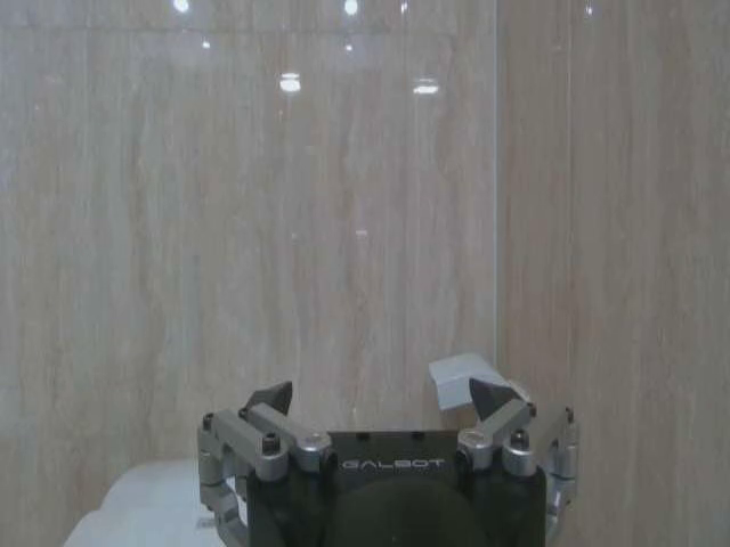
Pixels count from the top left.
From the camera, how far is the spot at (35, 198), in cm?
69.8

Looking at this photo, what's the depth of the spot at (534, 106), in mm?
587

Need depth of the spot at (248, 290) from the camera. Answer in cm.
70.6

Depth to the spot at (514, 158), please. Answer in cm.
64.9

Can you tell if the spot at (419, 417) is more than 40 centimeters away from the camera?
Yes

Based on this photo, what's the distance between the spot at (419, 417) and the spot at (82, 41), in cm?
85.1

